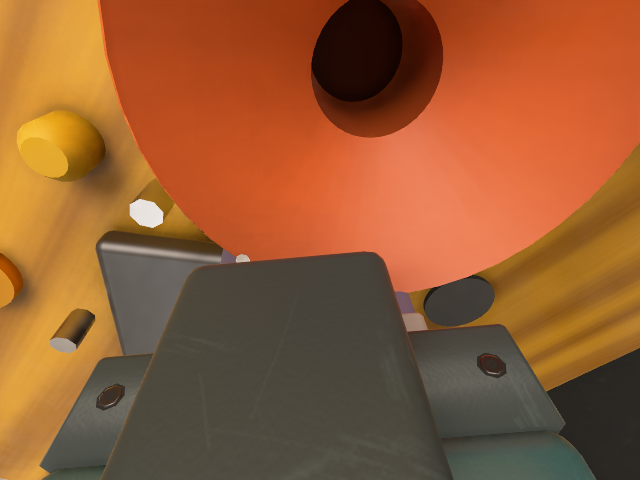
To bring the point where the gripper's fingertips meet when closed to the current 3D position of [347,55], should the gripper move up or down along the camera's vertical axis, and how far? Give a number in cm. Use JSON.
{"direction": "up", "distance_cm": 4.8}

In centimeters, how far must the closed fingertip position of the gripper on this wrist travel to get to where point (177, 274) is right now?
9.1

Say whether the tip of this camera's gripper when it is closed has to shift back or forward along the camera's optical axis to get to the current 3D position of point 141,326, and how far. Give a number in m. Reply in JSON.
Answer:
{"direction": "forward", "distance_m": 0.044}

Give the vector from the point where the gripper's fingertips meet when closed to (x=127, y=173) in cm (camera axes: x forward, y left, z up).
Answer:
(0.2, 9.2, 0.4)

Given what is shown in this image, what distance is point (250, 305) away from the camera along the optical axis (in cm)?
4.4

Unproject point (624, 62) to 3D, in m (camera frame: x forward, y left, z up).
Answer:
(0.061, -0.057, 0.033)

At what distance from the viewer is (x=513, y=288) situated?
22.9 centimetres

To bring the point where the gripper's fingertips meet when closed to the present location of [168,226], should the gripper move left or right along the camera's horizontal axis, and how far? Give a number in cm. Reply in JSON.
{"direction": "left", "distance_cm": 8.0}

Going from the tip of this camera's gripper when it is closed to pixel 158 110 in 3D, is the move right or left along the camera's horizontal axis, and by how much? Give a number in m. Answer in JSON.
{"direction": "left", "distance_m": 0.023}

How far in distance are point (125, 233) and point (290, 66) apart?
15.3cm

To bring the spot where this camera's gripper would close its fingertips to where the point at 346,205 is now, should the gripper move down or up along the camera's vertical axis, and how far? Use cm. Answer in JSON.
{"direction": "down", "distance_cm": 2.1}

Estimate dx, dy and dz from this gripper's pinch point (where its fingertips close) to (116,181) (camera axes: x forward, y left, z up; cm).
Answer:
(0.5, 9.9, 0.1)

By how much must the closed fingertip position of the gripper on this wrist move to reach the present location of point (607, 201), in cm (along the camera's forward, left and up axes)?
(2.4, -17.3, -0.8)

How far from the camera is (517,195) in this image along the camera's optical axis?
7.9cm

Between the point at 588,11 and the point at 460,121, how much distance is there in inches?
1.12

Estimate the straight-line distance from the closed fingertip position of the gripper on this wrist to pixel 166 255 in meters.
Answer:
0.086

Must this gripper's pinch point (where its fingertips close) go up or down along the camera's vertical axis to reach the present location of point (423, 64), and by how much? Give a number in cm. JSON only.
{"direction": "up", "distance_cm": 1.9}

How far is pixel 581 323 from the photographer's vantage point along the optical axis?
255 millimetres

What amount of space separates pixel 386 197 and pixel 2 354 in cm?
31.8

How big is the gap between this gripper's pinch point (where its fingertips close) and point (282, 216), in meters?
0.087
